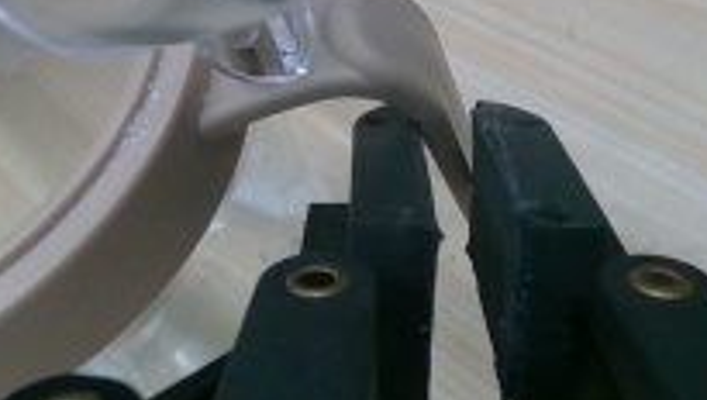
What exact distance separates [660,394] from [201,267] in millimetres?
139

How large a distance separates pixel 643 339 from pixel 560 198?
2.0 cm

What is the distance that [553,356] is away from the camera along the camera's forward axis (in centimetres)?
7.8

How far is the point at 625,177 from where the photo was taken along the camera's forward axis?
16.3 cm

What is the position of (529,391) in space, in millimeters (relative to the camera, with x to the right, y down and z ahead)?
(18, 20, 80)

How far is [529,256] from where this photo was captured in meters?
0.07

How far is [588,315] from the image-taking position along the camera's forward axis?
0.243 ft

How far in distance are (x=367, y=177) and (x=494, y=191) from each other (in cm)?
1.5

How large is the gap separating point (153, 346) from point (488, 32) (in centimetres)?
11.4

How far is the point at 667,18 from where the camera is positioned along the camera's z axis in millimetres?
181

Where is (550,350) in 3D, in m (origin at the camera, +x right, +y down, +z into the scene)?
(0.020, 0.015, 0.078)

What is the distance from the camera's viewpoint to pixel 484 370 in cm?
15.2

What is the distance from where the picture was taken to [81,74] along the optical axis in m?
0.23

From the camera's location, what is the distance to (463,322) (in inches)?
6.22

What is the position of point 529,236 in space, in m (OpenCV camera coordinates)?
(0.017, 0.003, 0.074)

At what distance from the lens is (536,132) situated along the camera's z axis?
94 mm
